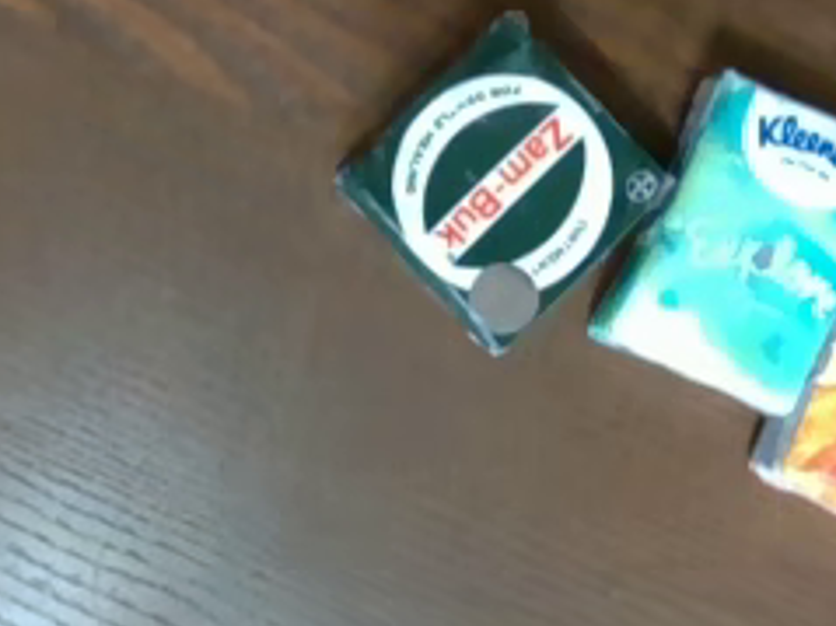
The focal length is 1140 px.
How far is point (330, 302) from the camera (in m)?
0.312
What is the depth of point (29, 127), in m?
0.311
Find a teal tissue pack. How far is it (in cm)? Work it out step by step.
Location: (736, 288)
Opposite edges: (692, 374), (810, 109)
Size in pixels = sqrt((810 - 692)^2 + (374 - 109)^2) = 290 px
Real size: about 7.2 cm
Distance = focal length * real size / size in pixels = 1140 * 7.2 / 290 = 28.3 cm
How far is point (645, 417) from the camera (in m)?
0.313
